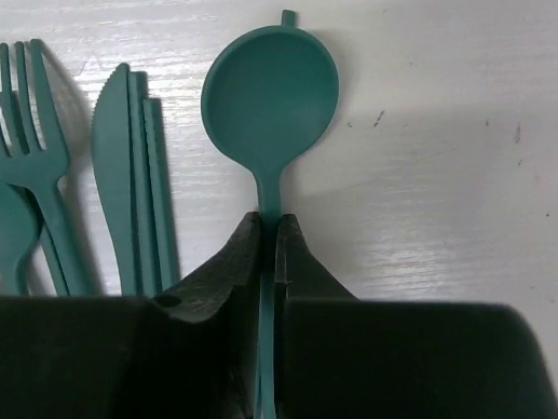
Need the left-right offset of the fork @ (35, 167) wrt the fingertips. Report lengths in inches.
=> Left: 3.1in
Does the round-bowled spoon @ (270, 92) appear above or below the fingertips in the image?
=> Above
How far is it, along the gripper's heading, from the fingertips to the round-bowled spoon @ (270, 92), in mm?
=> 23mm
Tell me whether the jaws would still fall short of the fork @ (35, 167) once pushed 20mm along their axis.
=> No
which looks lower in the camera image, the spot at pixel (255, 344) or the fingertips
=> The spot at pixel (255, 344)
